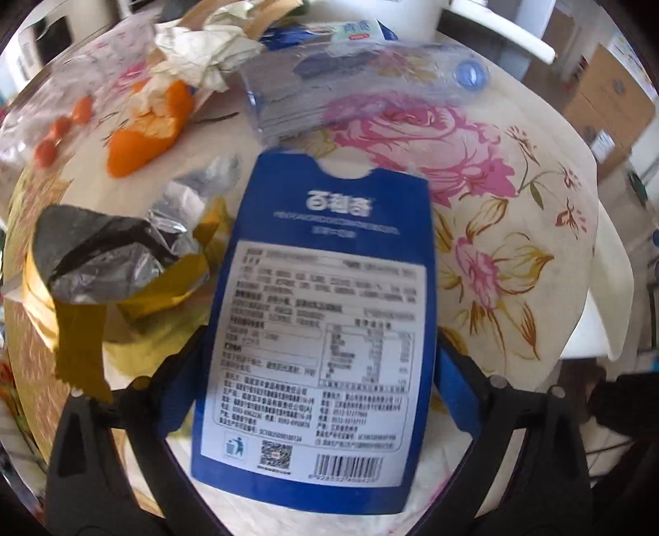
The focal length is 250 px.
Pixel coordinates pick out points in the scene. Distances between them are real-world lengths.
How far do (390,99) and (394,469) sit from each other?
0.767 feet

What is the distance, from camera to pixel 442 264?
0.417ft

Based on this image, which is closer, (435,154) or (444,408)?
(444,408)

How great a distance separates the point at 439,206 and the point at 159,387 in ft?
0.540

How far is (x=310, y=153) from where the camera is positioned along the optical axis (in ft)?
0.507

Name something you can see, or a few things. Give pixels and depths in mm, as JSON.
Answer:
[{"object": "blue biscuit box", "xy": [325, 342], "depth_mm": 89}]

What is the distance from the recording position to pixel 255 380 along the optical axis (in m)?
0.083

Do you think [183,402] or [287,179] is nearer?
[183,402]

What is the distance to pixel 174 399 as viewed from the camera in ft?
0.215

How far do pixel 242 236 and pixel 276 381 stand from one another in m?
0.060

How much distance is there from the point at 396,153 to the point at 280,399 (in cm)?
15.7

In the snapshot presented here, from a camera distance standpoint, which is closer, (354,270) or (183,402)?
(183,402)

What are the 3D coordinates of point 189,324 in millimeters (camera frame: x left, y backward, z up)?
(66, -114, -33)

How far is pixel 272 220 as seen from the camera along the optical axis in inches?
4.22

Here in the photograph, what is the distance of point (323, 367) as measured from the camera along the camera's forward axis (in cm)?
8.6

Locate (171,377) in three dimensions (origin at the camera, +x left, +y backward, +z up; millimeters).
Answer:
(50, -69, -40)

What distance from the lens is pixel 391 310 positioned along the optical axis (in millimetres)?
94

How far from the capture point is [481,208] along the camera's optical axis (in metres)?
0.140
